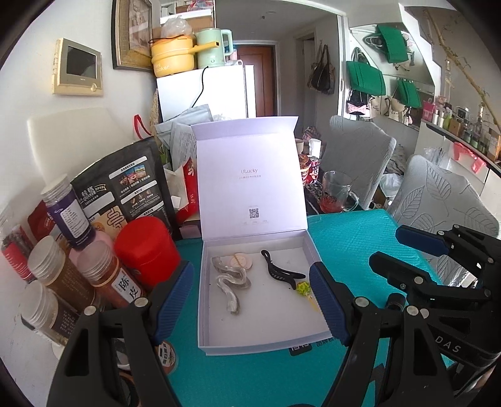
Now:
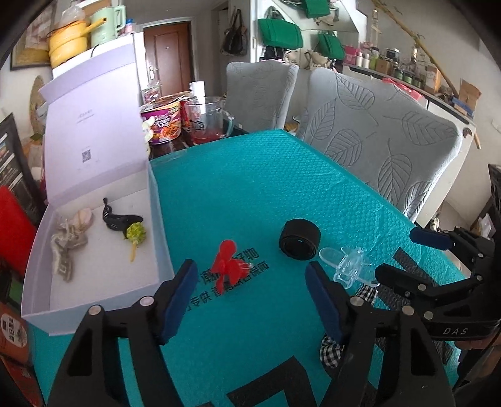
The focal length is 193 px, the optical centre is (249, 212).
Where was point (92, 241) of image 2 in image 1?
[256, 285]
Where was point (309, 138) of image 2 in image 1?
[398, 215]
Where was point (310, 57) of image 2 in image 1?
[389, 103]
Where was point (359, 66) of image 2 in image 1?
[435, 124]
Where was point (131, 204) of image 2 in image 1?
[288, 260]
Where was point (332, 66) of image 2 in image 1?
[408, 114]
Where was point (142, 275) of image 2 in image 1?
[308, 316]
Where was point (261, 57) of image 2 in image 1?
[348, 100]
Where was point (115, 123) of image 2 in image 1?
[282, 192]
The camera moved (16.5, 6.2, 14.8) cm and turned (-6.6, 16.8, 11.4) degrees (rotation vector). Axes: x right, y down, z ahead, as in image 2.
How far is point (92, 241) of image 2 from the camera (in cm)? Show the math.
Same point in image 1: (256, 285)
Lens distortion: too large to triangulate
Depth: about 21.4 cm
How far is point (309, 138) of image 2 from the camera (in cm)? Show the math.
Same point in image 1: (398, 215)
Lens distortion: too large to triangulate
Depth: about 48.8 cm
